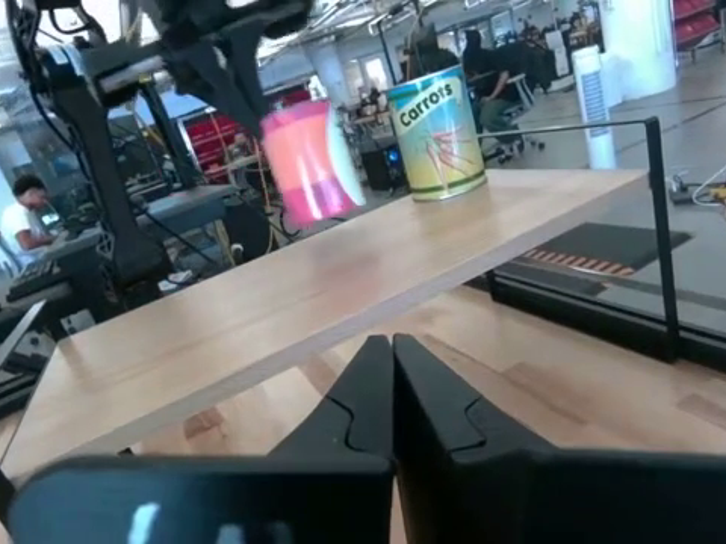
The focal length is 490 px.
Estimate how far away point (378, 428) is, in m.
0.06
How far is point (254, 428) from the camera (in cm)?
46.4
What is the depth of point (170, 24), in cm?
34.8
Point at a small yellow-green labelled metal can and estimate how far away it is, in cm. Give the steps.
Location: (430, 106)
Edge pixels: (423, 77), (451, 195)
Size in pixels = sqrt((451 - 423)**2 + (195 - 77)**2) = 121 px
Actual size ~ 10.0 cm
Depth = focal length * actual size / size in pixels = 490 * 10.0 / 121 = 40.5 cm
